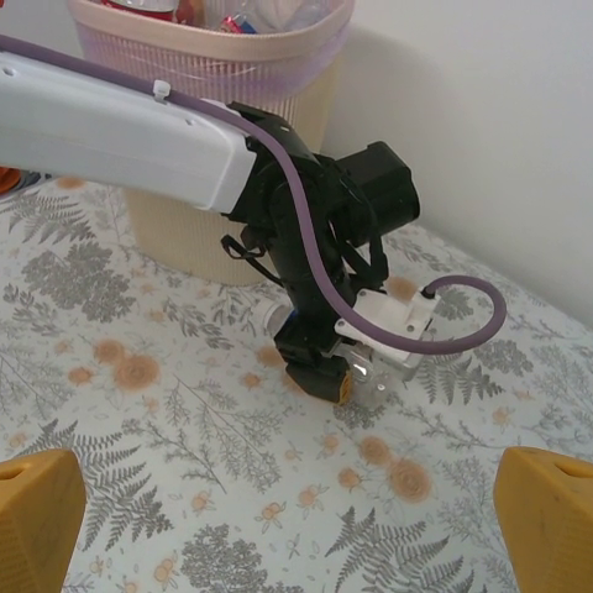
The distance between the lens and the bin at (x=283, y=73) is 407 mm.
Pointing the fingers straight at the bin at (x=283, y=73) calls for a shift of 3 mm left and 59 mm up.
